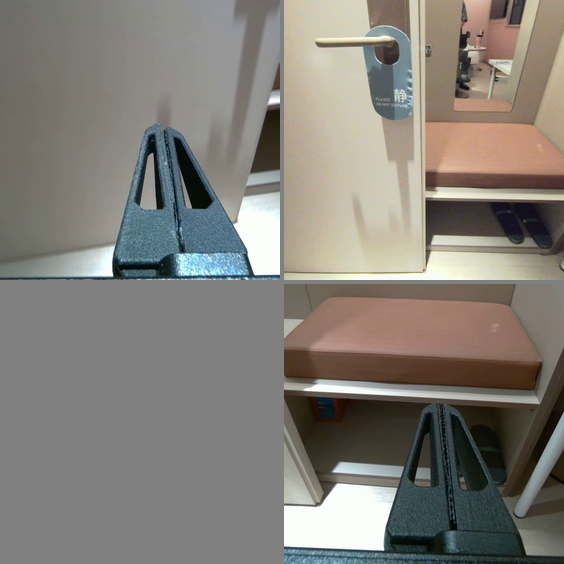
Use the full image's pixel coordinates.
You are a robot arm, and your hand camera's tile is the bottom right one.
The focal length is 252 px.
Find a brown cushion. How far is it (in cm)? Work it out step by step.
Location: (414, 338)
Endpoints: (288, 334), (534, 347)
Span in pixels = √((534 - 288)² + (347 - 334)²) = 246 px
True span ≈ 65.8 cm
Distance = focal length × true span / span in pixels = 252 × 65.8 / 246 = 67.4 cm
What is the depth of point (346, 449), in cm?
97.7
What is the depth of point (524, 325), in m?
0.752
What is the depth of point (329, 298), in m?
0.908
